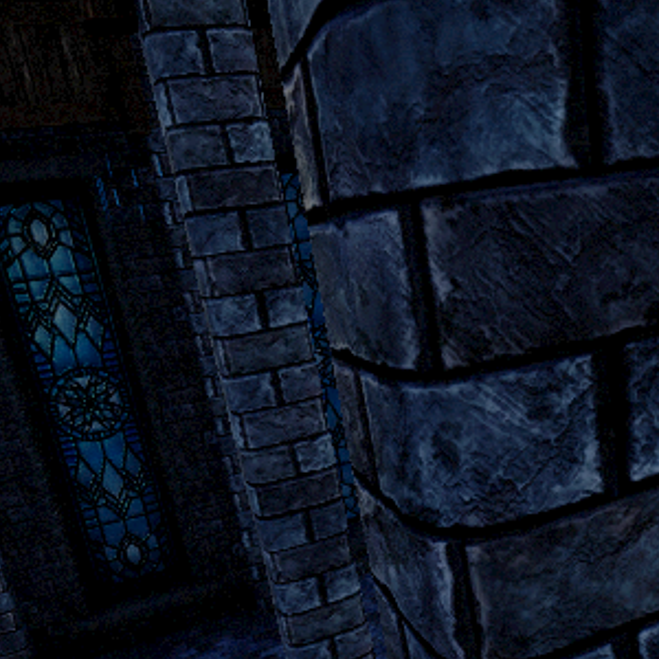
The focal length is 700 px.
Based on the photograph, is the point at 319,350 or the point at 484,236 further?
the point at 319,350

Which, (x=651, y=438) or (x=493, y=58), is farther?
(x=651, y=438)

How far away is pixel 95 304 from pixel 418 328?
829 centimetres

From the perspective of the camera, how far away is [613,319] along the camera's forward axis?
2.78 ft

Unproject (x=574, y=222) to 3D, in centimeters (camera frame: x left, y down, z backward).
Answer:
(-29, -12, -83)

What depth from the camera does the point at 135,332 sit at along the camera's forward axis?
843 centimetres

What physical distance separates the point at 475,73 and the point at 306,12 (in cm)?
25

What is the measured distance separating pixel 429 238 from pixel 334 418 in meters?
8.67

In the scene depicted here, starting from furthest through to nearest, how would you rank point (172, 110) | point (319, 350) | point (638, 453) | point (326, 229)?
point (319, 350)
point (172, 110)
point (326, 229)
point (638, 453)

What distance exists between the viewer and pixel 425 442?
851mm

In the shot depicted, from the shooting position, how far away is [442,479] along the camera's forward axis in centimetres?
85

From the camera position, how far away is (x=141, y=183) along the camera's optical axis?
8487 mm

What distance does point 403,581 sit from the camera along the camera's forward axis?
100 centimetres

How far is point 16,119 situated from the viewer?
795 centimetres

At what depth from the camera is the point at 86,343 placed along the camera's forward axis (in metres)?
8.67

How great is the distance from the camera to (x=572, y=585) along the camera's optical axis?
0.86 meters

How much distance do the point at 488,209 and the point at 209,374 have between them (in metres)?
7.86

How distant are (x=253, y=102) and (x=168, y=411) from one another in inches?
218

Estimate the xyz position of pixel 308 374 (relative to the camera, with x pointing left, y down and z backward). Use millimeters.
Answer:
(95, 266, -3900)

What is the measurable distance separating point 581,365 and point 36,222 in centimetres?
845

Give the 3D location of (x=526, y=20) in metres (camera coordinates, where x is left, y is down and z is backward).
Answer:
(-0.22, -0.33, -0.80)

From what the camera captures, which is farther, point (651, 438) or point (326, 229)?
point (326, 229)

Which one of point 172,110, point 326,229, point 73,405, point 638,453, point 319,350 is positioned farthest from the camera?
point 319,350
